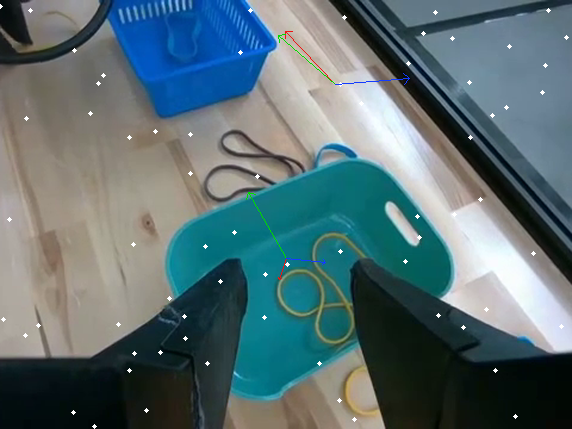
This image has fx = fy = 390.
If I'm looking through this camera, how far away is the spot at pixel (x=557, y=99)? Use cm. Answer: 174.7
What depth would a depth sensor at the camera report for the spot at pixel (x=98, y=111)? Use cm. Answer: 31.9
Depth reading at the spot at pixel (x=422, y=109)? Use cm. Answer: 37.9
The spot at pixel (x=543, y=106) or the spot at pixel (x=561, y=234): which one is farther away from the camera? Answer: spot at pixel (x=543, y=106)
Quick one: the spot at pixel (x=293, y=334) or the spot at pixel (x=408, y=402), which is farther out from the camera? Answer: spot at pixel (x=293, y=334)
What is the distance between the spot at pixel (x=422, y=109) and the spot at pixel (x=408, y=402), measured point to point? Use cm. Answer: 35.0
